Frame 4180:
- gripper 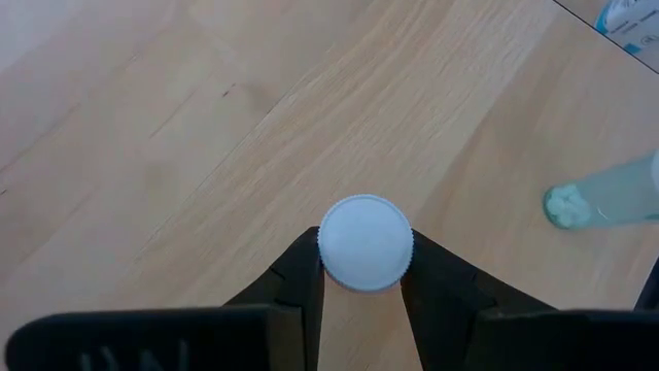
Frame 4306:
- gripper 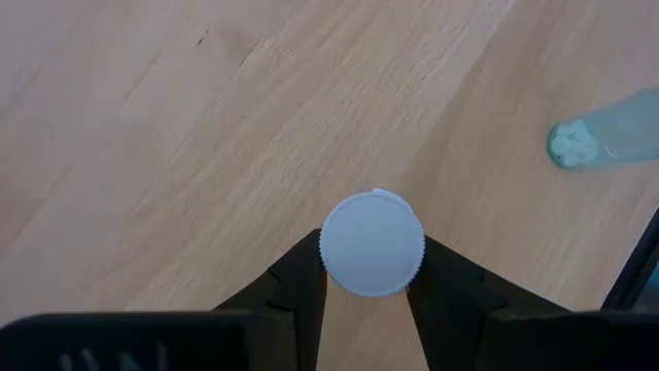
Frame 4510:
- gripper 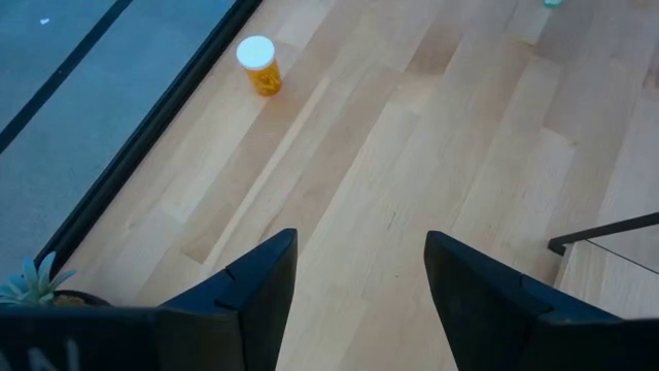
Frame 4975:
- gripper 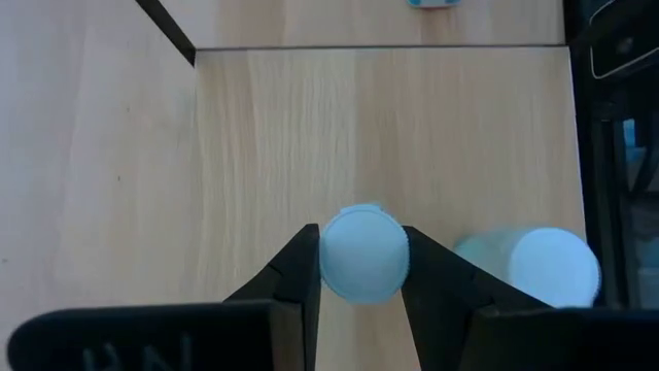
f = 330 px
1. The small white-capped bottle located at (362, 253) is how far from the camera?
3.8 inches.
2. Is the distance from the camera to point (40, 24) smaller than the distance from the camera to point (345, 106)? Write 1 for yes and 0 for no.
0
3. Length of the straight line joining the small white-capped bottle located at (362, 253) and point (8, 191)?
10.2 inches.
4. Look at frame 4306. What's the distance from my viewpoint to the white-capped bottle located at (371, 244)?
3.5 inches.
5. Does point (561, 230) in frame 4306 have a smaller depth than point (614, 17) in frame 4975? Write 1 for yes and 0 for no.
1
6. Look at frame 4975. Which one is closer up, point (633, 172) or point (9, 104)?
Point (633, 172).
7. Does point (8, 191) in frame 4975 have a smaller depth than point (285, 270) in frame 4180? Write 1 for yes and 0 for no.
0
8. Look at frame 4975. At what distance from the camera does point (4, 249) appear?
8.5 inches.
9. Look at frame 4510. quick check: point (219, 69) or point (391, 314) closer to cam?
Point (391, 314).
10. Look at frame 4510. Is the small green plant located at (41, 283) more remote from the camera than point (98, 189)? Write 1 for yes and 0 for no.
0
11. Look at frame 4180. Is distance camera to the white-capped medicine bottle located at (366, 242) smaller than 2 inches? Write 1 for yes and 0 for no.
0
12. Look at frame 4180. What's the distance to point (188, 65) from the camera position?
8.4 inches.
